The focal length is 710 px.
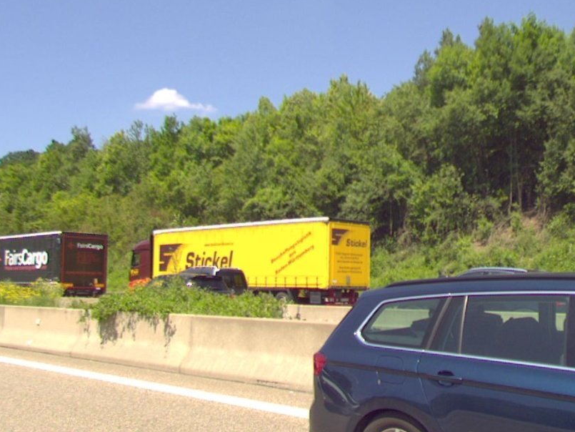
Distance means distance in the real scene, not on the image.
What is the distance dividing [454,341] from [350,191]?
4226cm

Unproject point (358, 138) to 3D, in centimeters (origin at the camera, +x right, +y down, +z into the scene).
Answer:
(481, -499, 4760)

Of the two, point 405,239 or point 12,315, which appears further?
point 405,239

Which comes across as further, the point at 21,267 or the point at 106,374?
the point at 21,267

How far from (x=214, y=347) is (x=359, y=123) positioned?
41875mm

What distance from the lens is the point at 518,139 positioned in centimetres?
4209

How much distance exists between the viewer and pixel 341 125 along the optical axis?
49752 mm

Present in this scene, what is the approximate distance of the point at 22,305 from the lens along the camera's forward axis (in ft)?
56.7

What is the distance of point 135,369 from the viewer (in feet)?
37.2

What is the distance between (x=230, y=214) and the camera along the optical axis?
203ft

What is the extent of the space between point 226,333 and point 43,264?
33.2m

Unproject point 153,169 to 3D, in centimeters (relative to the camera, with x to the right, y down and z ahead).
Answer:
(-1409, -482, 8031)

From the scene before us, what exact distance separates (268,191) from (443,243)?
16280 millimetres

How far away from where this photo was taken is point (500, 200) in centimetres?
4067

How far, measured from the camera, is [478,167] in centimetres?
4336

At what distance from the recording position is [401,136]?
45855 millimetres

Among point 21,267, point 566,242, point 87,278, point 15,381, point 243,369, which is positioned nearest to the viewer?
point 243,369

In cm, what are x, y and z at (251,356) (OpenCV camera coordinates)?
(-47, 184, 963)

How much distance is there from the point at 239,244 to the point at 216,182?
85.6 ft

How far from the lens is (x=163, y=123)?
83329 millimetres

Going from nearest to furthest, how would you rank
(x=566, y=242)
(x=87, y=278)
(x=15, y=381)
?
(x=15, y=381), (x=566, y=242), (x=87, y=278)

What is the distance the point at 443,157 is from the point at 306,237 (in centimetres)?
1507
